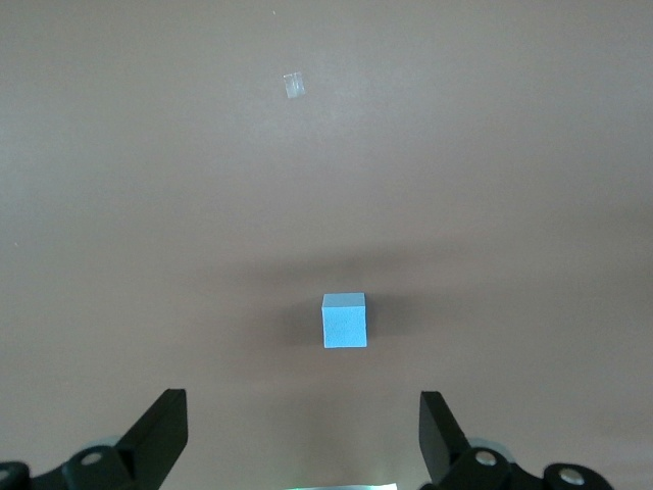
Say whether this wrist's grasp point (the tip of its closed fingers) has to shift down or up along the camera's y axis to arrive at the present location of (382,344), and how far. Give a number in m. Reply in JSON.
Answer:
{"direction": "down", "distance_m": 0.085}

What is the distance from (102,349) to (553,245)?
70.8 cm

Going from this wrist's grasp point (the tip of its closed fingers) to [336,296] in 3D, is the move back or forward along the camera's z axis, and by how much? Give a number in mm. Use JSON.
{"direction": "forward", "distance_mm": 421}

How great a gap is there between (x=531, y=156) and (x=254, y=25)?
0.414 metres

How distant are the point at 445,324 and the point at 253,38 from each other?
487 millimetres

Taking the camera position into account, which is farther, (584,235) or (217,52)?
(584,235)

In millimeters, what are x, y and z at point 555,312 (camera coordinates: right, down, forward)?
(341, 96, 592)

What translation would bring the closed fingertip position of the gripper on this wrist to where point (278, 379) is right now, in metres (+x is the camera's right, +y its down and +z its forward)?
(-0.072, 0.144, 0.463)

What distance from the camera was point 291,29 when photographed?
51.6cm

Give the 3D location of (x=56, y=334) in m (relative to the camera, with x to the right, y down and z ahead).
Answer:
(-0.432, 0.134, 0.620)

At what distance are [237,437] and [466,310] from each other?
42.6cm

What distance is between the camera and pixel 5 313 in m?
0.614

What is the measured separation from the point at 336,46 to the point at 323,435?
0.588 m

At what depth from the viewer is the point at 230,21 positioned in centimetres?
51.6

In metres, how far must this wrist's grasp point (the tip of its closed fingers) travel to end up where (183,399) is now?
0.048

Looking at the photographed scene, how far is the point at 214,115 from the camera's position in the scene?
0.543 m

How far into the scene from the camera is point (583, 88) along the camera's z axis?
20.60 inches

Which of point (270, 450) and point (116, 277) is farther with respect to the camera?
point (270, 450)

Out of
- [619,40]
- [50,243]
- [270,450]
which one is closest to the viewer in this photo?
[619,40]

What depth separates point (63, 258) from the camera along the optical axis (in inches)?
23.33

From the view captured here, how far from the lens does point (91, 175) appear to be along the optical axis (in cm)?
56.4

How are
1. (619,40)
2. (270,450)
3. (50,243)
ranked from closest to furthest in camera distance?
(619,40) < (50,243) < (270,450)

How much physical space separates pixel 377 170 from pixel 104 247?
16.46 inches

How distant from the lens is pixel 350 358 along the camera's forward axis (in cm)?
61.7

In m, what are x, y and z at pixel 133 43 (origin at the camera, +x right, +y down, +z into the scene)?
(-0.263, -0.276, 0.524)

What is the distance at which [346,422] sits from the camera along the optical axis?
0.642 meters

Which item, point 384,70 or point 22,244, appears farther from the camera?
point 22,244
